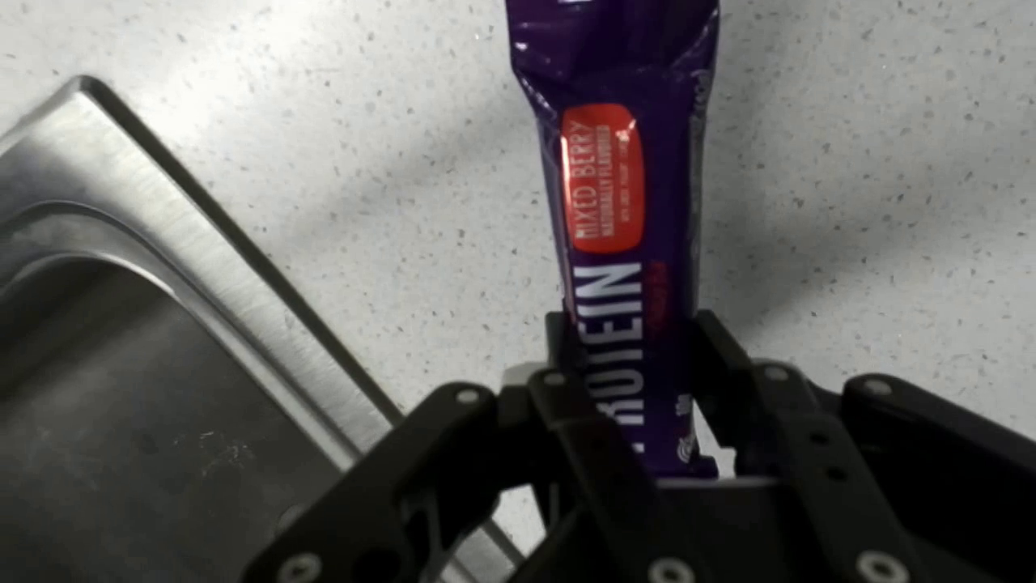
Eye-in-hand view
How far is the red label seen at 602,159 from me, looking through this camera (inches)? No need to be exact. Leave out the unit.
5
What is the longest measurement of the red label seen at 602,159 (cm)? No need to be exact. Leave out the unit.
3
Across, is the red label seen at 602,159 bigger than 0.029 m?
no
